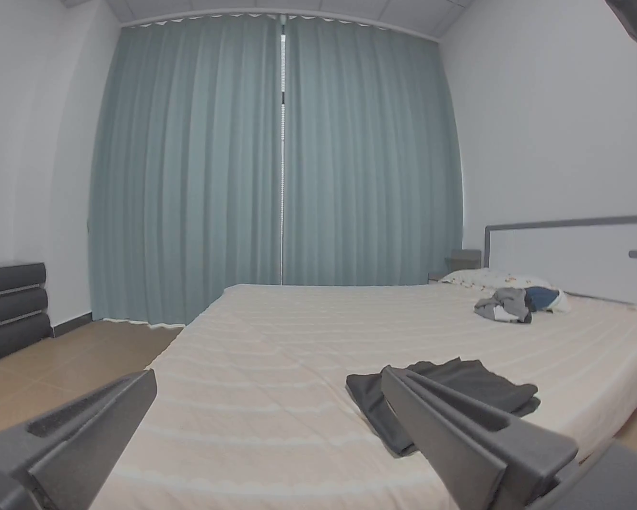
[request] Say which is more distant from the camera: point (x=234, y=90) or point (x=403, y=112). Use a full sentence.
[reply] Of the two, point (x=234, y=90) and point (x=403, y=112), the farther is point (x=403, y=112).
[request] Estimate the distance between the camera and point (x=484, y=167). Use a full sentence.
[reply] The distance between the lens and point (x=484, y=167) is 6.3 ft.
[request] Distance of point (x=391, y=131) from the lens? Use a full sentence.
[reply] The distance from the camera to point (x=391, y=131) comes out to 6.7 ft.
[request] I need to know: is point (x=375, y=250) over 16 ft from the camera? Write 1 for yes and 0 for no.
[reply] 0
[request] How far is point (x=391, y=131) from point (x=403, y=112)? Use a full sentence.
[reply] Point (x=391, y=131) and point (x=403, y=112) sit about 0.8 ft from each other.
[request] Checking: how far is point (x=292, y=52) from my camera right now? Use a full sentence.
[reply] The distance from the camera to point (x=292, y=52) is 6.0 ft.
